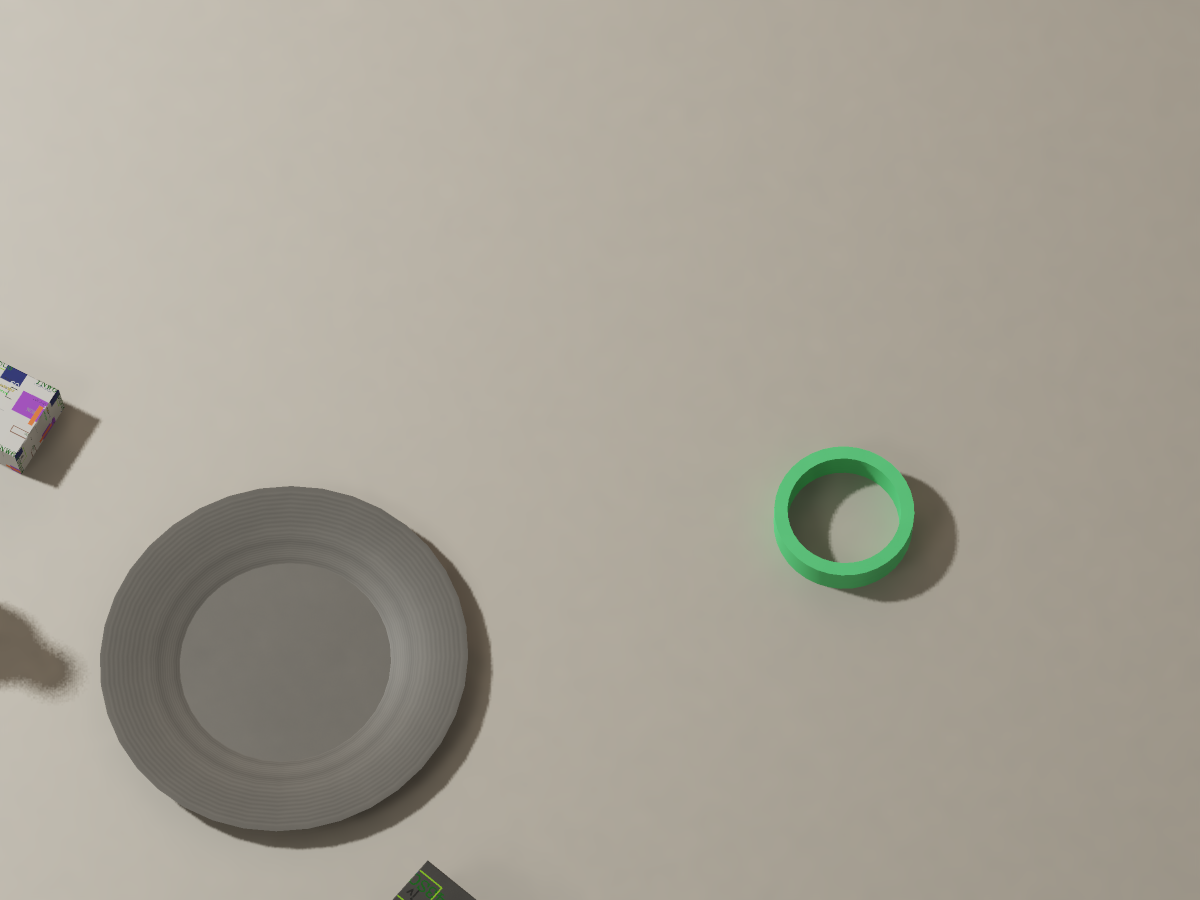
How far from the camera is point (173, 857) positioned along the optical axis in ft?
9.025

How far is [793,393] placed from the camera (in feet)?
9.435

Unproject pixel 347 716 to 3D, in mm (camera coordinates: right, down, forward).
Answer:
(-167, 177, 2784)

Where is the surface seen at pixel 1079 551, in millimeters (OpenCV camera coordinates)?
(322, 68, 2824)

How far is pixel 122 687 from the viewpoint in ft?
9.139

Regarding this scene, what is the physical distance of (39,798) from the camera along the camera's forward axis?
276.9 centimetres

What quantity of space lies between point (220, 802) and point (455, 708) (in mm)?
166

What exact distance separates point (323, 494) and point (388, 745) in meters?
0.185

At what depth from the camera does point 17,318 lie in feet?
9.551

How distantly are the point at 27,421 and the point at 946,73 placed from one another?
2.268ft

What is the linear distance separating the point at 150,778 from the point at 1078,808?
0.609m

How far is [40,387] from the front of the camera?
2856mm

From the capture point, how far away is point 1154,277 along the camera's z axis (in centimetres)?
290.5

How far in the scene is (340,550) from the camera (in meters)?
2.826

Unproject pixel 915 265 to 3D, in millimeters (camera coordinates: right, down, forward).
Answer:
(219, -128, 2913)

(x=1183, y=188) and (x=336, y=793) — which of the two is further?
(x=1183, y=188)

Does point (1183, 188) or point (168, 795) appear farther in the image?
point (1183, 188)

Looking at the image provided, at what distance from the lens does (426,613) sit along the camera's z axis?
2804mm

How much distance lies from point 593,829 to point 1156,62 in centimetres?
69.3

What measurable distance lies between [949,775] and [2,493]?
2.196ft
